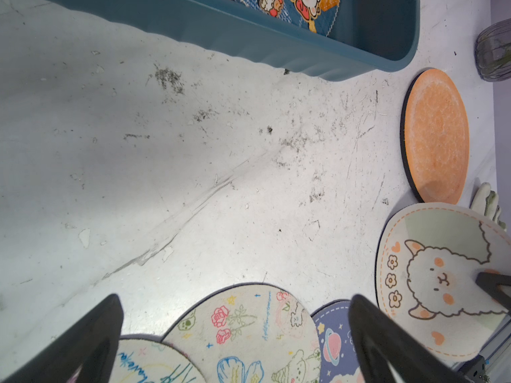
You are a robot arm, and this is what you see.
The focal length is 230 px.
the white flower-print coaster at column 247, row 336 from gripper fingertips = 13.3 centimetres
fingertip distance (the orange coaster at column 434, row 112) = 43.5 centimetres
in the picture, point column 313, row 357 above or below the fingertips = below
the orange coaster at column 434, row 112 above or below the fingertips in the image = above
